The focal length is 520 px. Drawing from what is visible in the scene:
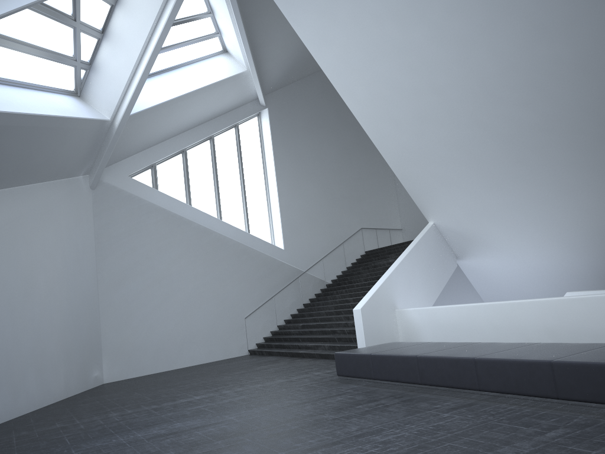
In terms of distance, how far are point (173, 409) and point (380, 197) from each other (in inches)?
731

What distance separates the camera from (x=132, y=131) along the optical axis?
50.8ft

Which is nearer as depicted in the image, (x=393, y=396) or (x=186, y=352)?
(x=393, y=396)

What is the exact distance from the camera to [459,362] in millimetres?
7292

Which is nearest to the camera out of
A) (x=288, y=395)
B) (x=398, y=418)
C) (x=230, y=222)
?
(x=398, y=418)

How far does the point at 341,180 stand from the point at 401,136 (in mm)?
9793

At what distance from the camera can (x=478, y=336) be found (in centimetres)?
1178

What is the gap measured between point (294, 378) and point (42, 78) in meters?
8.77

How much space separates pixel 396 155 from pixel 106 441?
10999 millimetres

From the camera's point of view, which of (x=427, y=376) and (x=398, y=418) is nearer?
(x=398, y=418)

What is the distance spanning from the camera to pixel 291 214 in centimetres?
2129

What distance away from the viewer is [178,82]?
53.9 ft

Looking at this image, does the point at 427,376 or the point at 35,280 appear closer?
the point at 427,376

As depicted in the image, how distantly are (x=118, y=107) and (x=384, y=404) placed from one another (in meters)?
10.5

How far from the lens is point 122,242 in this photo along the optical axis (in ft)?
51.8

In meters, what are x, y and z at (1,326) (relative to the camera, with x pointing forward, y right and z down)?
(10.29, -5.91, 1.96)

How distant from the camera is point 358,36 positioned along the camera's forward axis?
11.8 meters

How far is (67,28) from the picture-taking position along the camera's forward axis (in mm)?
11432

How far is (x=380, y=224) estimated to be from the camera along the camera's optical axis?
2565 centimetres

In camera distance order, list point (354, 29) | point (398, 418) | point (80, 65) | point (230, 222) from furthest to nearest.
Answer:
point (230, 222), point (80, 65), point (354, 29), point (398, 418)

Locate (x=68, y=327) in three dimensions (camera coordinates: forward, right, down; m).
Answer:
(12.98, -5.81, 2.48)

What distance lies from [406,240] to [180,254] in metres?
13.3

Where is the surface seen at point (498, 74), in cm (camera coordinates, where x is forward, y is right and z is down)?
(1030, 386, -300)
